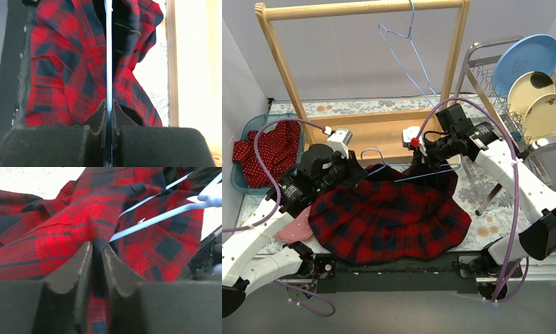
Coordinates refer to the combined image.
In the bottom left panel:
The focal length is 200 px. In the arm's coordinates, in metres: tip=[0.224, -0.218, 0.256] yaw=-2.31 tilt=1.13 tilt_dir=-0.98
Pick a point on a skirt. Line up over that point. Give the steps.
Skirt: at (71, 225)
Spot straight below the gripper: (38, 256)
Gap right in the picture: about -0.013 m, after correcting for the viewing angle (in raw pixels, the point is right of the landing spot)
Gap up in the picture: about 0.018 m
Picture right, in the arm's axes = (cos(yaw), sin(yaw)) = (cos(-2.31), sin(-2.31)) = (-0.674, -0.739)
Picture up, in the arm's axes = (-sin(yaw), cos(yaw)) = (0.739, -0.674)
Move = gap right * picture right + gap up * picture up = -0.013 * (-0.674, -0.739) + 0.018 * (0.739, -0.674) = (0.022, -0.003) m
Goal = tip + move = (0.224, -0.218) + (0.022, -0.003) = (0.246, -0.221) m
Distance to move = sqrt(0.022^2 + (-0.003)^2) = 0.022 m
Lined up to begin with (within 0.02 m)? 0.022 >= 0.02, so no
